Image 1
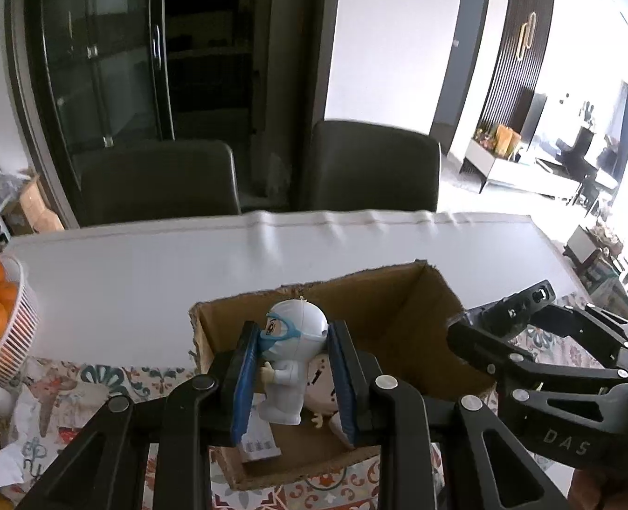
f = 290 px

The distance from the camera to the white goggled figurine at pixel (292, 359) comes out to 10 cm.
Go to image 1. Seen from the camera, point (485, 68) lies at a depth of 187 cm.
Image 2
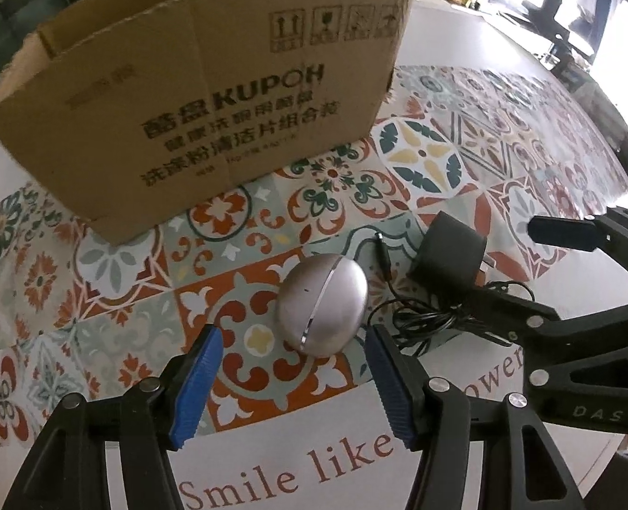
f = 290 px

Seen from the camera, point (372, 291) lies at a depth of 19 cm.
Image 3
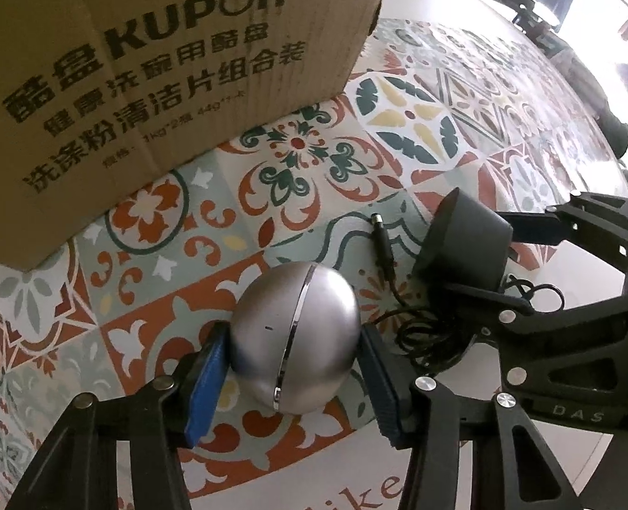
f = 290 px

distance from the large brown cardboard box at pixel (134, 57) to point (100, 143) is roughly 4 cm
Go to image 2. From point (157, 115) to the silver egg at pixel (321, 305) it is 13 cm.
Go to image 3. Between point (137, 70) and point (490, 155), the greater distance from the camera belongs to point (490, 155).
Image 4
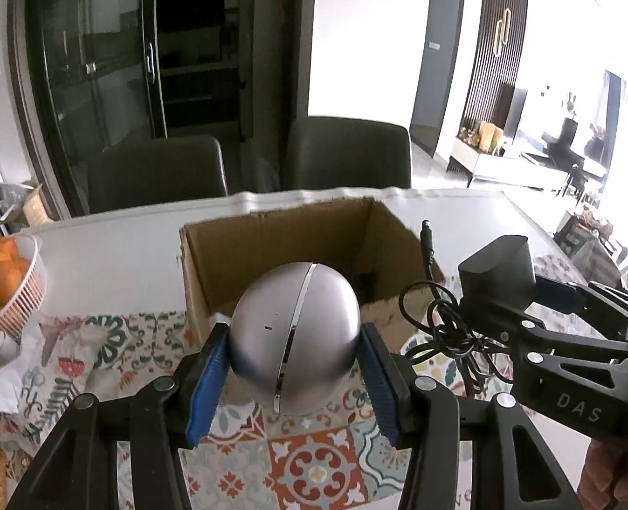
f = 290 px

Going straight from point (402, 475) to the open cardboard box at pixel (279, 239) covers 32 cm.
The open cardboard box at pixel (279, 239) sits 33 cm from the camera.
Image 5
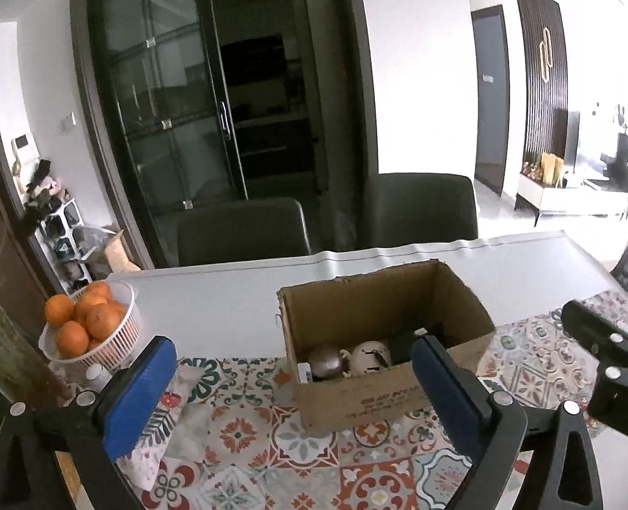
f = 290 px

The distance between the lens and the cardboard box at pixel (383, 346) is 40 cm.
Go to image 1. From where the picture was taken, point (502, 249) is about 57 cm away.
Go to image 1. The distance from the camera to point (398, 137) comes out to 69 cm.
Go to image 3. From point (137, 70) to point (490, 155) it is 24 cm.
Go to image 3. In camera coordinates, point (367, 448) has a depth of 12 cm.
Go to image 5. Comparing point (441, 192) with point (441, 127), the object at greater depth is point (441, 127).
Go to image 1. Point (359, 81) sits 112 cm from the camera.
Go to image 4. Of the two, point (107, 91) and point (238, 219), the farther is point (107, 91).
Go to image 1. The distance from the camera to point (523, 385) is 8 cm.
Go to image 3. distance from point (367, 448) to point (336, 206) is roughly 13 cm
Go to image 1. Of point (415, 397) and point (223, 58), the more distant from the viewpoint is point (223, 58).
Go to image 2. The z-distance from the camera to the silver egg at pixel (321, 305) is 15 cm.
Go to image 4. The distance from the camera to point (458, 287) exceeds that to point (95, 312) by 11 cm.
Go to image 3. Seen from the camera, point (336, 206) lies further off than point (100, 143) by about 7 cm.
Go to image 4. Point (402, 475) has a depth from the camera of 24 cm.
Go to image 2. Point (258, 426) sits 15 cm from the camera.
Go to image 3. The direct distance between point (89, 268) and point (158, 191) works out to 6 cm.
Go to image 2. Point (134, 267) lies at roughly 18 cm from the camera.
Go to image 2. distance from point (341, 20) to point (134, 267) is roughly 21 cm
